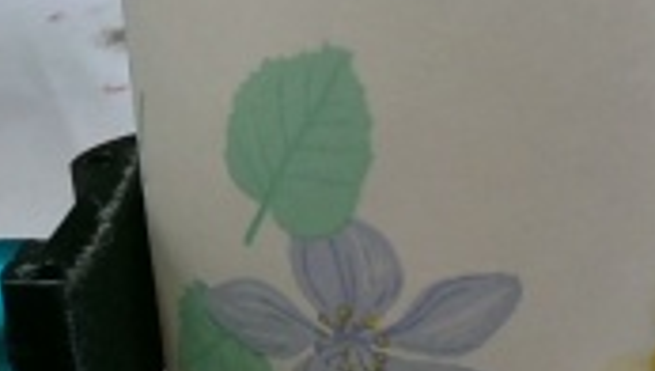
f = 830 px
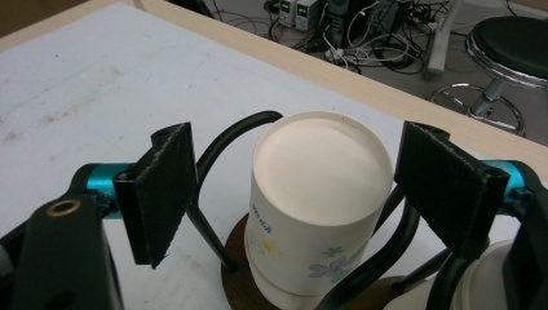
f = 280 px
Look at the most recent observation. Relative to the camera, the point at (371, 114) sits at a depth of 31.8 cm.
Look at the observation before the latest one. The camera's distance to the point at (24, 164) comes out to 33.0 cm.
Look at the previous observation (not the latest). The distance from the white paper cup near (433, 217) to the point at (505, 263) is 0.7 cm.
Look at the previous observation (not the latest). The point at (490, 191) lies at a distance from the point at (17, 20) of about 43.6 cm.
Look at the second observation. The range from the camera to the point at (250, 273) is 20.4 cm.
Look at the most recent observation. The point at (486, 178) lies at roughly 7.0 cm from the camera.
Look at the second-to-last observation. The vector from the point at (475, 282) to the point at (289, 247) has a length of 1.5 cm.
